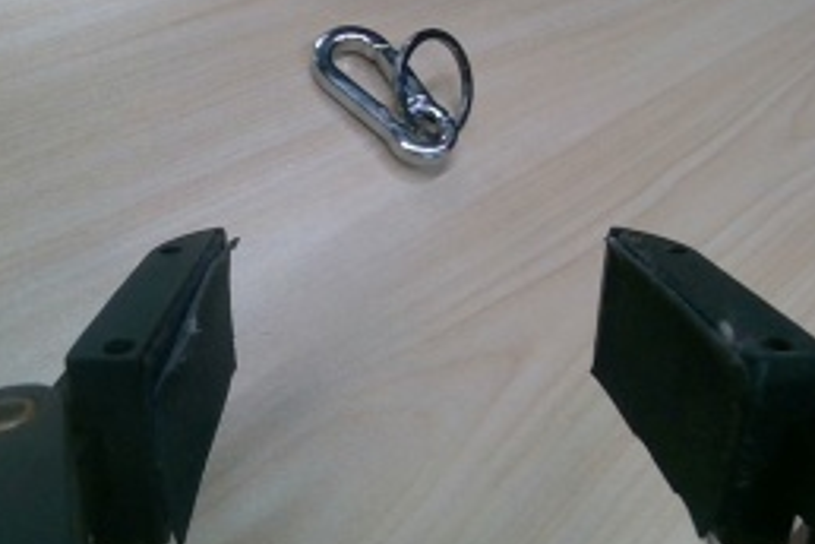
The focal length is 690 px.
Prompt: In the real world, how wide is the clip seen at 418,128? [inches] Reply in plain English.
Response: Width-wise, the clip seen at 418,128 comes in at 1.7 inches.

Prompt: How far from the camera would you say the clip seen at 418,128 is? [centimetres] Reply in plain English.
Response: In camera coordinates, the clip seen at 418,128 has a depth of 18.3 centimetres.

